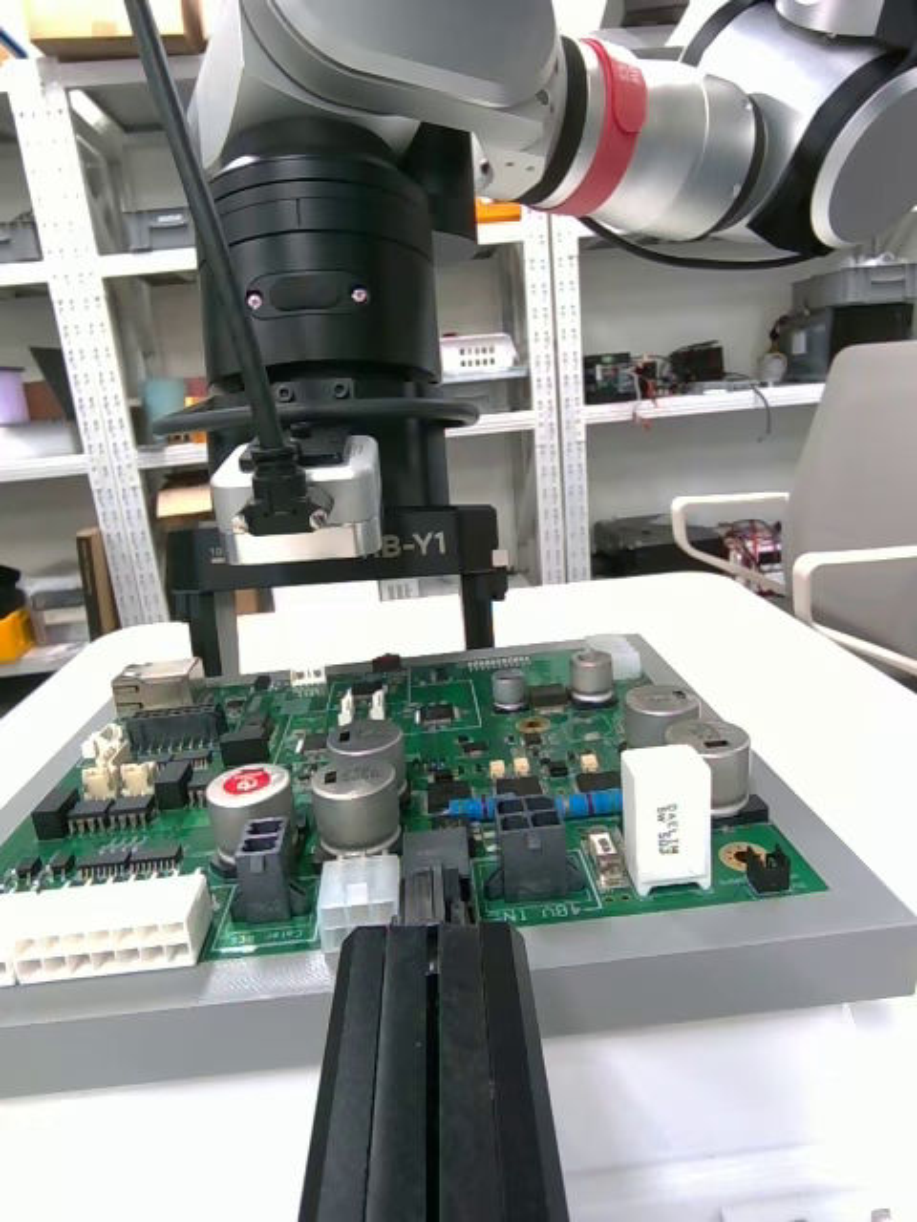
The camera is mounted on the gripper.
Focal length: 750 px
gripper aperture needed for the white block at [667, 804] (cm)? approx. 1.6 cm
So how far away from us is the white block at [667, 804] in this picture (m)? approx. 0.144 m
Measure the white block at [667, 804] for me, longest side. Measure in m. approx. 0.027 m
